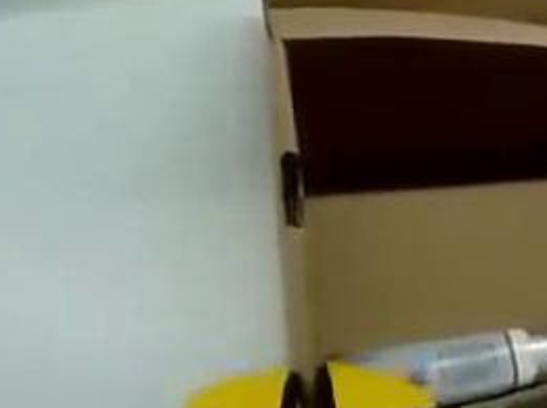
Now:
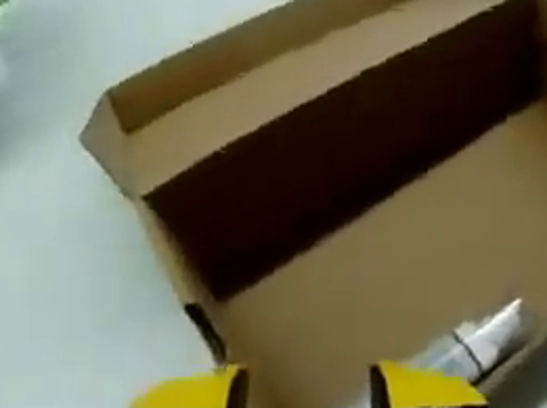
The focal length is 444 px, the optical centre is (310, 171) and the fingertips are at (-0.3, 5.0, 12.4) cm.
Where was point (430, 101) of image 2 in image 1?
out of view
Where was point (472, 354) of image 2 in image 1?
[515, 363]
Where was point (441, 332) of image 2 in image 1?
[497, 327]
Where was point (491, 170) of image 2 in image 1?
out of view
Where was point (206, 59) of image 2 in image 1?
out of view
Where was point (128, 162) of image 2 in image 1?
[269, 20]
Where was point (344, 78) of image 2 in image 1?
[511, 41]
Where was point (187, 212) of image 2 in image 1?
[312, 87]
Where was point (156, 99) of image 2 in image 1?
out of view
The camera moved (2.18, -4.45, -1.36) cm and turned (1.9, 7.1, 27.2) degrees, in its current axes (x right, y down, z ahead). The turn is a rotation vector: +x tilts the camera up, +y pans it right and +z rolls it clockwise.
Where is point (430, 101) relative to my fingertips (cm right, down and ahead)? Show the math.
Match in image 1: out of view, so can't triangulate
Depth by eye ≈ 27.2 cm
Right of the camera ≈ 7.7 cm
Down from the camera ≈ -4.5 cm
From the fingertips = (right, down, depth) - fingertips = (7.7, -4.5, 27.2) - (-0.3, 5.0, 12.4) = (8.0, -9.5, 14.8) cm
Between the fingers? no
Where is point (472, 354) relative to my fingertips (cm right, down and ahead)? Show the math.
Match in image 1: (515, 363)
Lens distortion: too large to triangulate
Depth by eye ≈ 19.0 cm
Right of the camera ≈ 7.8 cm
Down from the camera ≈ 8.8 cm
From the fingertips = (right, down, depth) - fingertips = (7.8, 8.8, 19.0) - (-0.3, 5.0, 12.4) = (8.1, 3.8, 6.6) cm
Between the fingers? no
